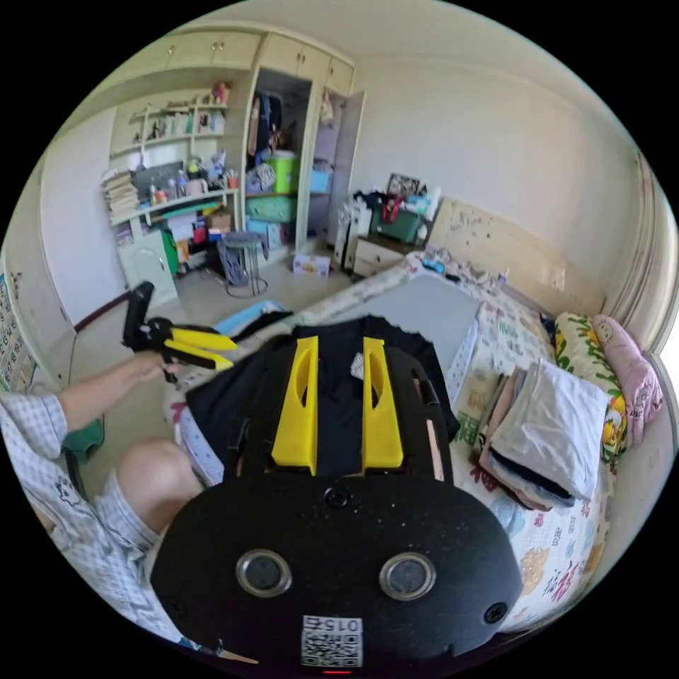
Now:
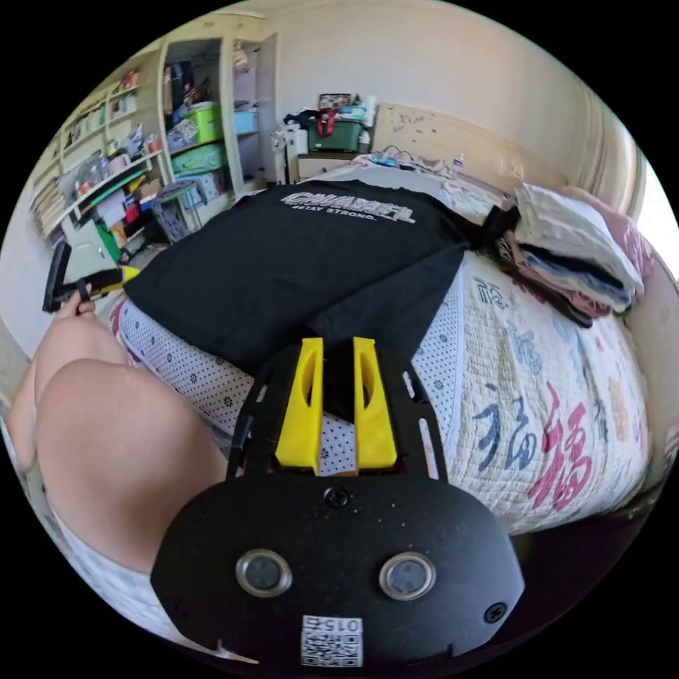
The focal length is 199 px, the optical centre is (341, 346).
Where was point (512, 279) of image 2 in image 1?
[475, 470]
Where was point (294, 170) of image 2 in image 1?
[352, 248]
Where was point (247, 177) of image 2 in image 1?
[311, 234]
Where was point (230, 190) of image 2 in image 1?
[292, 244]
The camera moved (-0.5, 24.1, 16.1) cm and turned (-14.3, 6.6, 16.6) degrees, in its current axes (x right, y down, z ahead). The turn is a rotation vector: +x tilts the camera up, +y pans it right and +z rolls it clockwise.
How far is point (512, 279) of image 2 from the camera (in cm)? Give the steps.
In image 1: (475, 470)
Lens distortion: too large to triangulate
Estimated depth ≈ 30.9 cm
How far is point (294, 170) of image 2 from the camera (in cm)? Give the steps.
In image 1: (352, 248)
Lens distortion: too large to triangulate
Estimated depth ≈ 139.2 cm
